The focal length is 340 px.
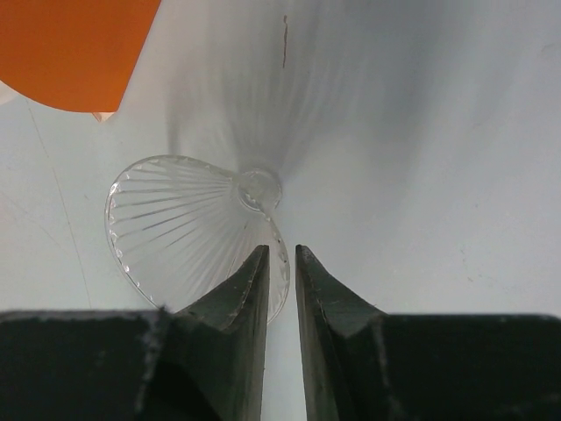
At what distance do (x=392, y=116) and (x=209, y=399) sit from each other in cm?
16.8

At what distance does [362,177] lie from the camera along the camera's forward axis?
0.20 m

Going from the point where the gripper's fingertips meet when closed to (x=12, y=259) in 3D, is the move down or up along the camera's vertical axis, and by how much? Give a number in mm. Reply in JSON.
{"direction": "down", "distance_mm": 30}

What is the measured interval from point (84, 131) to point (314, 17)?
7.16 inches

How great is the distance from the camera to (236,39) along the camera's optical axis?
0.19 m

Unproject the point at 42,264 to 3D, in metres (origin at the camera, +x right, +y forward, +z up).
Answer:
(-0.236, 0.330, -0.050)

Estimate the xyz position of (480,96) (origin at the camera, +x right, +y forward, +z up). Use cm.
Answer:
(9.6, 16.6, 5.7)

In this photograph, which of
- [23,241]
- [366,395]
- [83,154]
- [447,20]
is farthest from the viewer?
[23,241]

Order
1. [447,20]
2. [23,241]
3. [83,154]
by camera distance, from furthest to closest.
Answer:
[23,241] → [83,154] → [447,20]

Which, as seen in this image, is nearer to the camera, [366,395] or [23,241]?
[366,395]

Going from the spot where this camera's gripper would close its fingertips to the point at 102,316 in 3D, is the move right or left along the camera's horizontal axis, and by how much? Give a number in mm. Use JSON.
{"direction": "left", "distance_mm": 17}

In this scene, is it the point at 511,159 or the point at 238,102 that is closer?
the point at 511,159

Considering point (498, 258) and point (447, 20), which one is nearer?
point (447, 20)

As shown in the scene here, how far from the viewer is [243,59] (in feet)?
0.63

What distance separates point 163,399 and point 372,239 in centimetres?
19.3

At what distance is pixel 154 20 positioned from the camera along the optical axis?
7.81 inches

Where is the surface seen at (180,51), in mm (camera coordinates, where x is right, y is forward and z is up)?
(-62, 202, 96)

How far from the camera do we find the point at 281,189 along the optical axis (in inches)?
8.63

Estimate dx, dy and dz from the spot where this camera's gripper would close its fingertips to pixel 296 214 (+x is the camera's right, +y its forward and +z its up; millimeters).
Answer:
(9, 74, 16)

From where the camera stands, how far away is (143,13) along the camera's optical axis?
188 millimetres

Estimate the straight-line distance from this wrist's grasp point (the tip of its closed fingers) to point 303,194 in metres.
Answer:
0.07

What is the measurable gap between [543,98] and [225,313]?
0.17 meters

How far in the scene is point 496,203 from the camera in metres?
0.18

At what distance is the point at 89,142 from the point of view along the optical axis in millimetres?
251

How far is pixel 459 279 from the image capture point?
20.8 centimetres

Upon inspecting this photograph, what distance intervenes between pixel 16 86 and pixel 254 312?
15.8 cm

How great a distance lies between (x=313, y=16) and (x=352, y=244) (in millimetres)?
132
